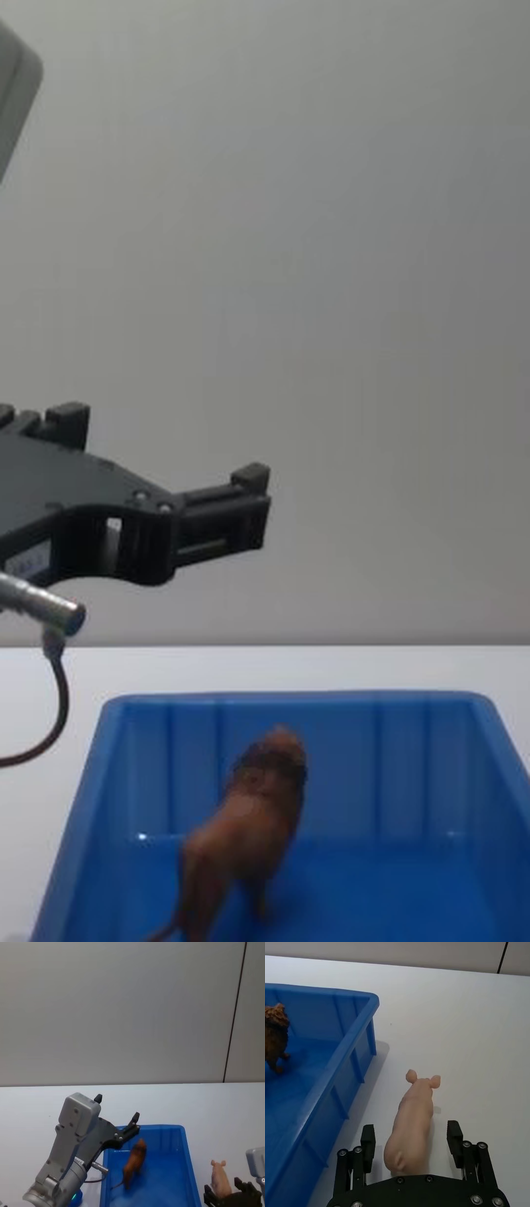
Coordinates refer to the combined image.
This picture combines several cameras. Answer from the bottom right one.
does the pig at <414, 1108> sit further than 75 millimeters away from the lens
Yes
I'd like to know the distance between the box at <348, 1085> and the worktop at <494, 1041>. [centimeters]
20.5 centimeters
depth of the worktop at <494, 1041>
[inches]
11.4 inches
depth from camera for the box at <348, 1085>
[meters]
0.204 meters
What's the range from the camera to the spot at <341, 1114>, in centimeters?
20.1 centimeters
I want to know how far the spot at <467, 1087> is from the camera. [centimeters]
23.8 centimeters
